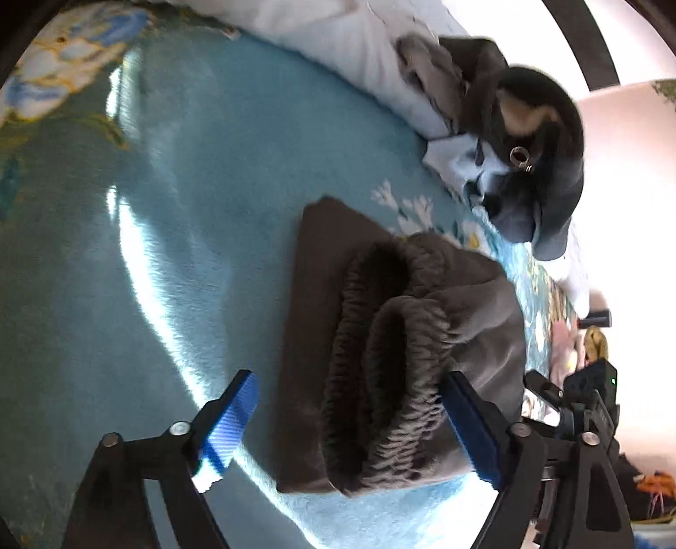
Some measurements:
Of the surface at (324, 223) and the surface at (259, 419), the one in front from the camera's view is the surface at (259, 419).
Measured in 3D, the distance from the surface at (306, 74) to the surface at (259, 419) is 261 mm.
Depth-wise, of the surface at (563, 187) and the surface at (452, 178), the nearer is the surface at (563, 187).
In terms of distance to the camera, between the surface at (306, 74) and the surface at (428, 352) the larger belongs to the surface at (306, 74).
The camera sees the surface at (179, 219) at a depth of 122 mm.
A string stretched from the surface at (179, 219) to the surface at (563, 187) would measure 346 mm.
